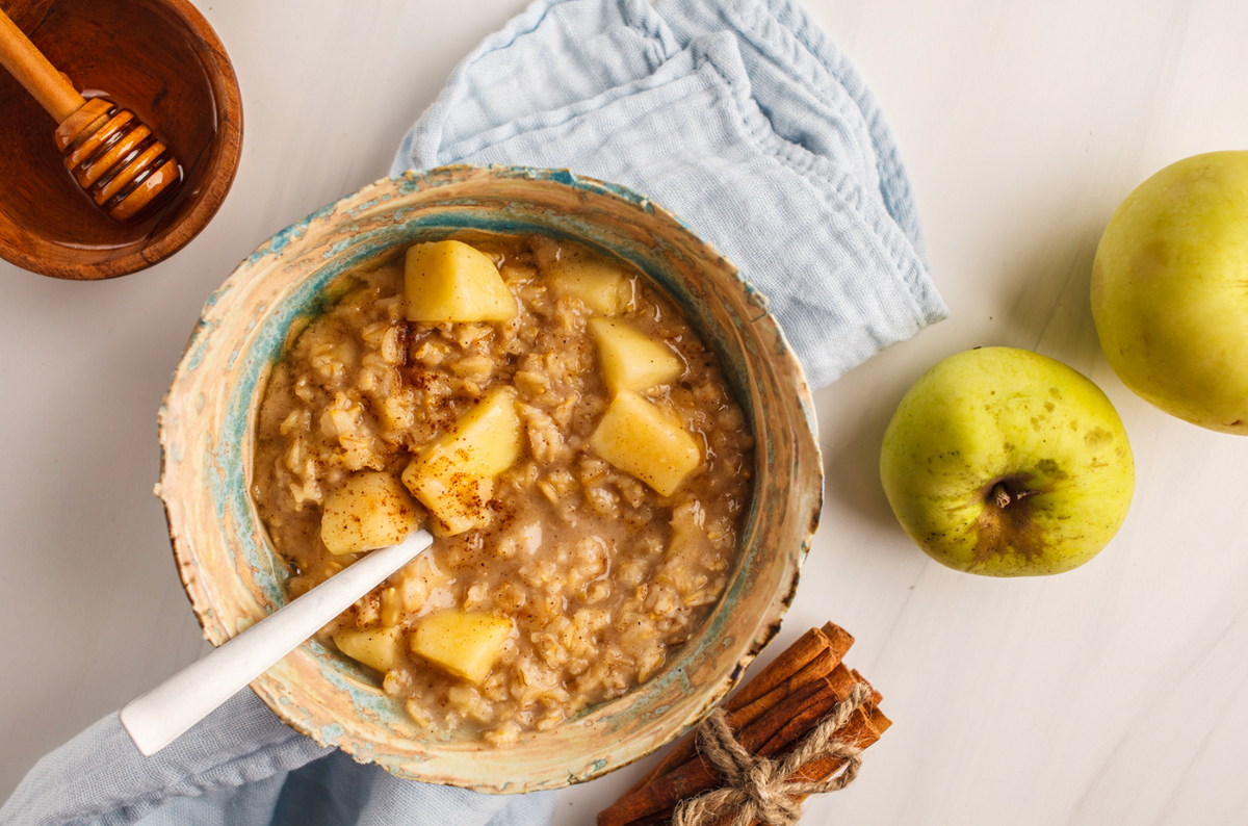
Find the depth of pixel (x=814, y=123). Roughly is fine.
12 inches.

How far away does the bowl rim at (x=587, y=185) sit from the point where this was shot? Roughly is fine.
10 inches.

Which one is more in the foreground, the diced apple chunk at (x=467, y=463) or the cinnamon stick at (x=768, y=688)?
The diced apple chunk.

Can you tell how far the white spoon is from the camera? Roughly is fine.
9 inches.

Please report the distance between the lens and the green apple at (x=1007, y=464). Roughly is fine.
12 inches.

